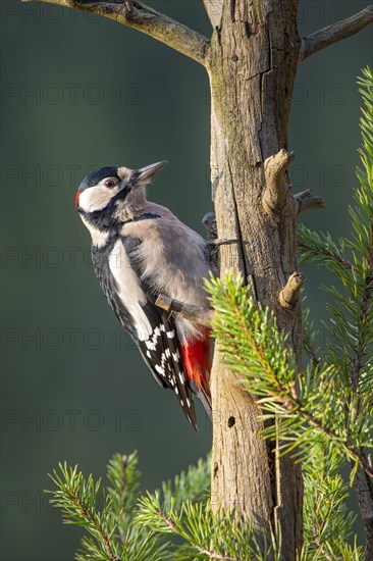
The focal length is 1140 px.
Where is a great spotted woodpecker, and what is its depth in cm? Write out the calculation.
Pixel: (147, 273)
Opposite edges: (108, 167), (196, 428)
Span in pixels = √((196 − 108)² + (428 − 167)²) = 275 px
True span ≈ 21.2 cm
Depth = focal length × true span / span in pixels = 1140 × 21.2 / 275 = 87.9 cm
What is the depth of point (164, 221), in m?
0.878
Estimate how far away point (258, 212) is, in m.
0.636
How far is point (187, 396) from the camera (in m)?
0.887
